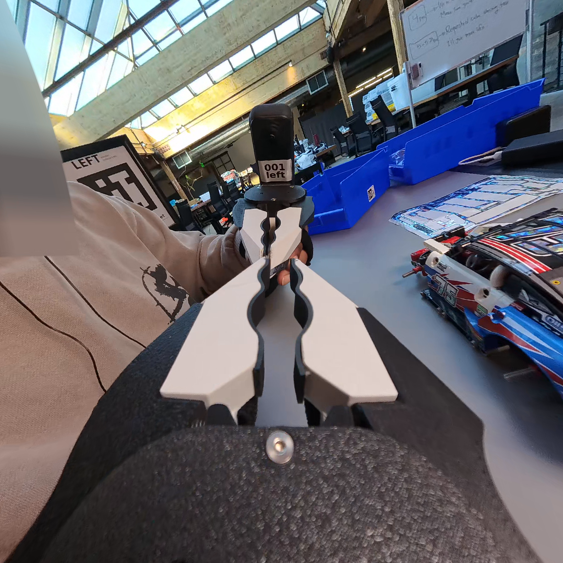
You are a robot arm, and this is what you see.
Give me the range from the camera to point (116, 21).
a: 6.63 metres
b: 4.38 metres

b

Relative to the camera, is point (540, 383) nearer than point (267, 231)?
a: No
b: Yes

b

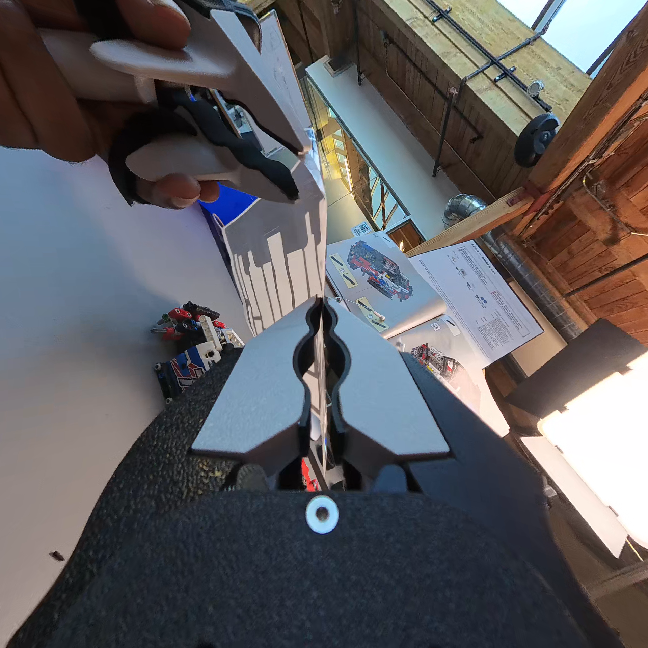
Give me the range from the camera to point (315, 12).
a: 24.49 metres
b: 14.35 metres
c: 8.41 metres
d: 4.93 metres

d

Relative to the camera, is point (513, 404) nearer than point (189, 562)?
a: No
b: Yes

a

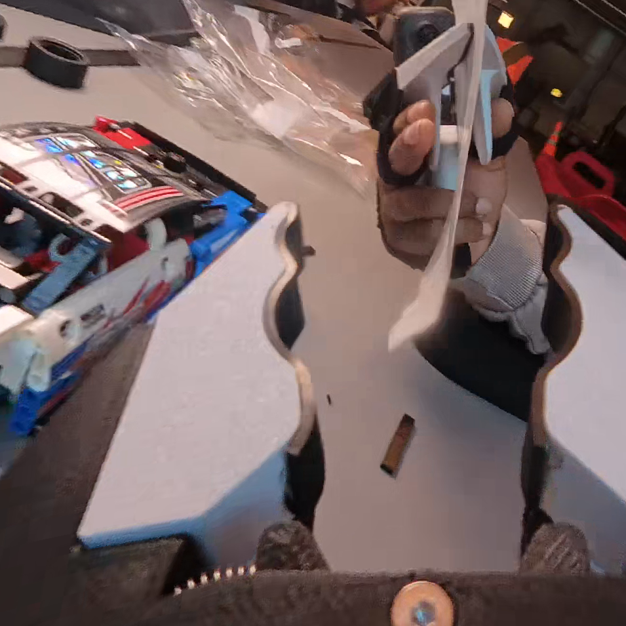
Give me the range from the camera to point (362, 183).
a: 0.58 metres
b: 0.98 metres

a

Relative to the camera, is point (142, 339) nearer than point (396, 424)?
a: No
b: Yes

b

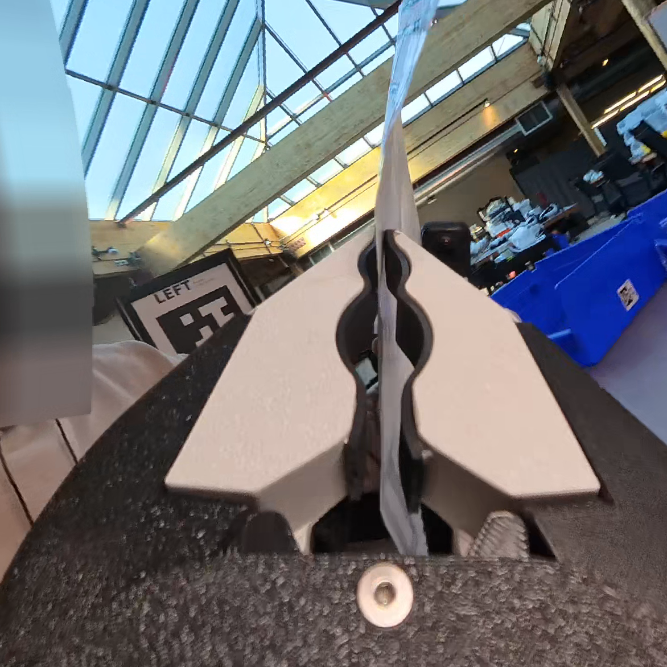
Give me the range from the camera to point (509, 483).
a: 0.07 metres
b: 0.13 metres

a

Relative to the camera, is point (351, 315) nearer than point (562, 511)?
a: Yes
b: No

b

